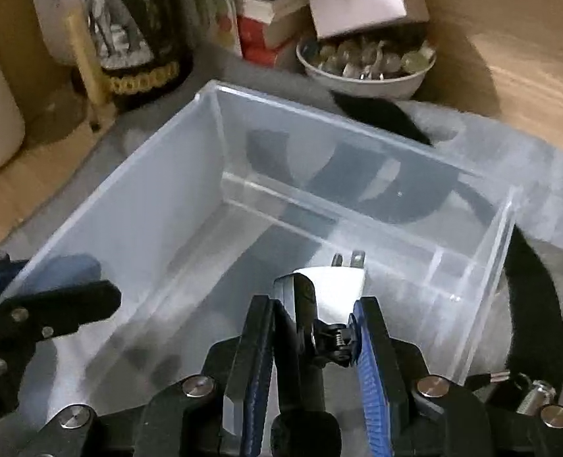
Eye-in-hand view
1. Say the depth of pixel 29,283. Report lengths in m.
Roughly 0.144 m.
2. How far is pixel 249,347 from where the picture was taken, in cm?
9.4 cm.
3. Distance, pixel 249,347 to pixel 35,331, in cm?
Best guess: 9.0 cm.
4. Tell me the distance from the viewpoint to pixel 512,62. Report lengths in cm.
Depth: 27.3 cm.
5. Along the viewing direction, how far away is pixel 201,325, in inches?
Maybe 8.0 in.
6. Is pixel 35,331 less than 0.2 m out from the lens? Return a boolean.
true
